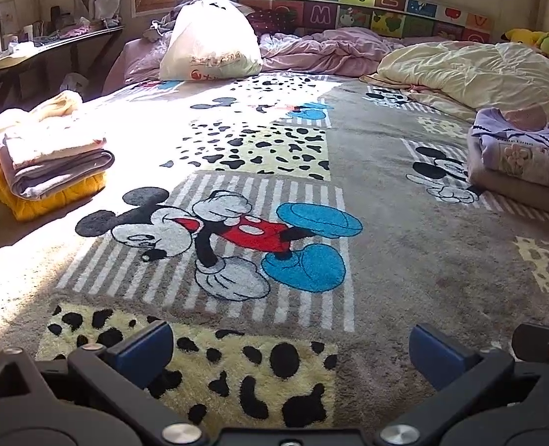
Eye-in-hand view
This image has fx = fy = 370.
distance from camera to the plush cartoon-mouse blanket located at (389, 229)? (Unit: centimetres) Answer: Looks like 50.1 cm.
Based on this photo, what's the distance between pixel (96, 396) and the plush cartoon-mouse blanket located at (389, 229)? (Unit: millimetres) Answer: Somewhere around 478 mm.
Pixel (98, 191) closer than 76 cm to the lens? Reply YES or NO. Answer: YES
